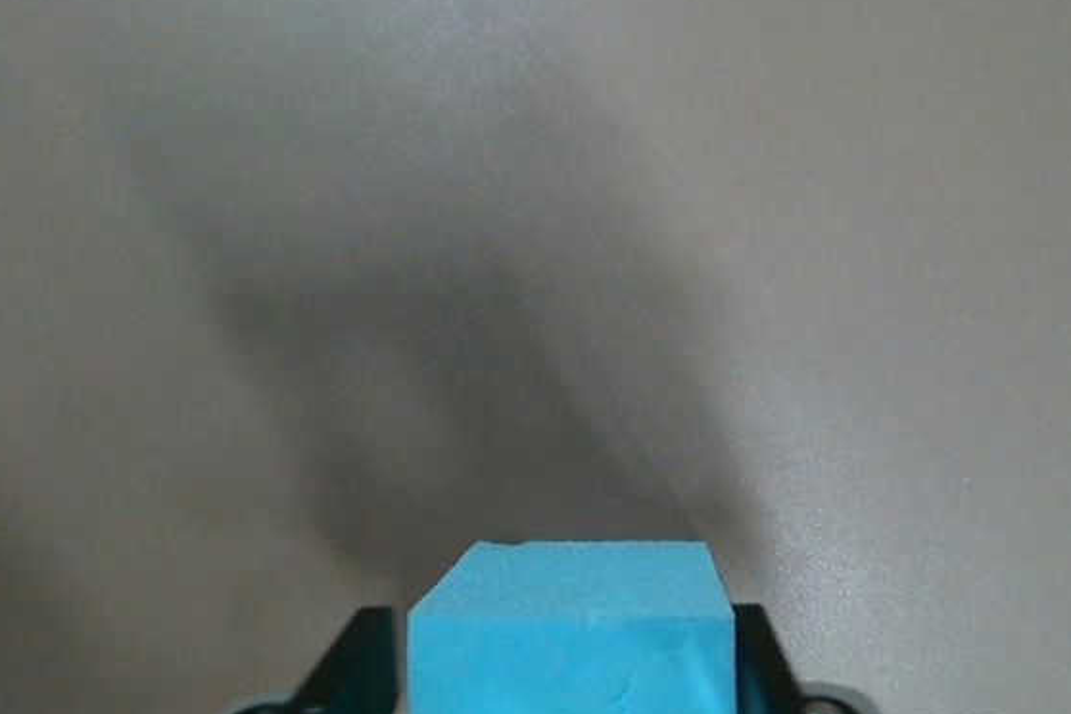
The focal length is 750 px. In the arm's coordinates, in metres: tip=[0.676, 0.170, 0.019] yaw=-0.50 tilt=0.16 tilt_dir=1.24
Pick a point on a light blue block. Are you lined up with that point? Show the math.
Light blue block: at (571, 678)
Where the gripper would land: (562, 628)
Gap right in the image ~ 0.005 m
Gap up in the image ~ 0.005 m (measured in the arm's xy plane; from this camera angle, the point appears below the landing spot)
Image right, in the arm's axes = (cos(yaw), sin(yaw)) = (cos(-0.50), sin(-0.50)) = (0.878, -0.479)
Image up, in the arm's axes = (-sin(yaw), cos(yaw)) = (0.479, 0.878)
Move = gap right * image right + gap up * image up = 0.005 * (0.878, -0.479) + 0.005 * (0.479, 0.878) = (0.007, 0.002) m
Target = tip + move = (0.676, 0.170) + (0.007, 0.002) = (0.683, 0.172) m
Length of the move = sqrt(0.007**2 + 0.002**2) = 0.007 m
Lined up (within 0.02 m)? 0.007 < 0.02, so yes
